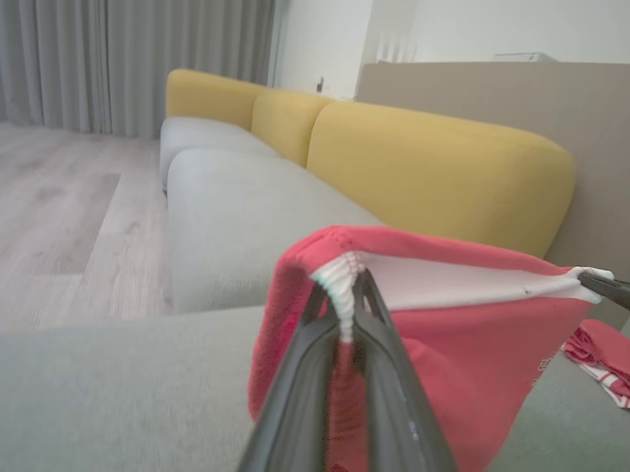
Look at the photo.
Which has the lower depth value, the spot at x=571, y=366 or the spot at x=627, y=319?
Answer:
spot at x=571, y=366
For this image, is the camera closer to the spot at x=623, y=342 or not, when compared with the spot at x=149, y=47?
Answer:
yes
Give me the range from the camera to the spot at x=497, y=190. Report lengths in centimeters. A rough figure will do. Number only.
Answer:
70
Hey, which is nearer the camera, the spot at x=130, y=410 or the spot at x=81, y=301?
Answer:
spot at x=130, y=410
